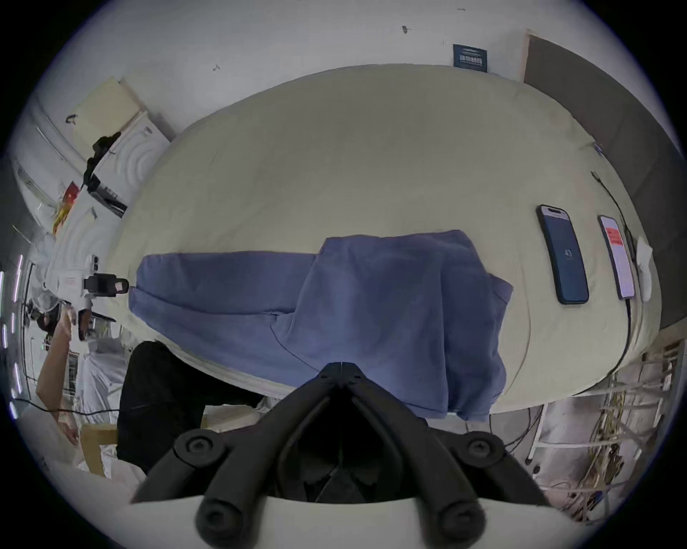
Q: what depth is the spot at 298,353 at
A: 20.6 centimeters.
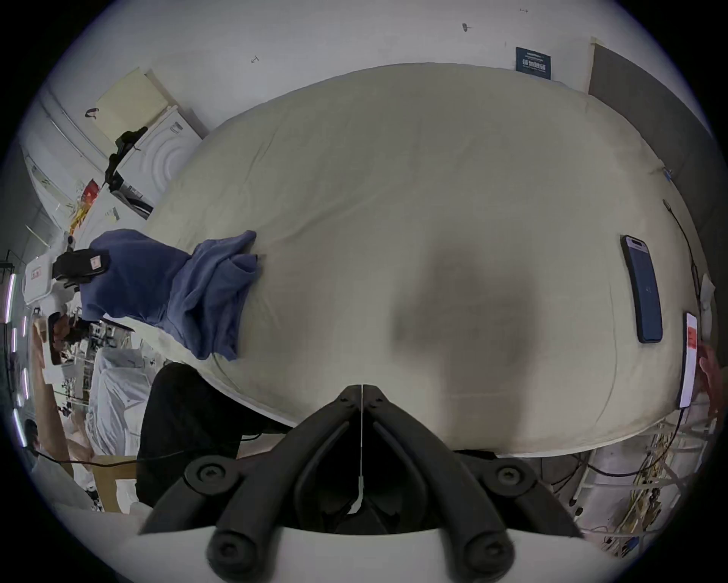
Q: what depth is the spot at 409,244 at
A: 22.4 centimeters.
